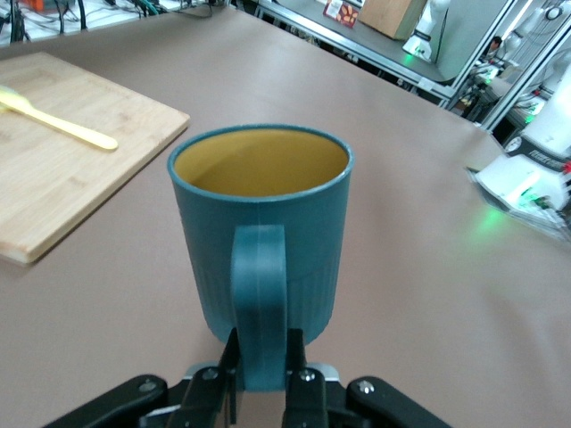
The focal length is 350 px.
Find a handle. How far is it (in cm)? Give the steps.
Position in the image: (259, 250)
Endpoints: (233, 309), (285, 307)
Size in pixels = √((285 − 233)² + (309 − 307)²) = 52 px
Real size ≈ 1.6 cm
Distance from the camera = focal length × real size ÷ size in pixels = 350 × 1.6 ÷ 52 = 10.8 cm
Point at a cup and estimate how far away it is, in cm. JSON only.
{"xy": [262, 189], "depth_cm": 19.0}
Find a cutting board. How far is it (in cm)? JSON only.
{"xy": [56, 177], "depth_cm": 34.4}
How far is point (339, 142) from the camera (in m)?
0.163
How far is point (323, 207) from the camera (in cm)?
12.8
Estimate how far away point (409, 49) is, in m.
2.338
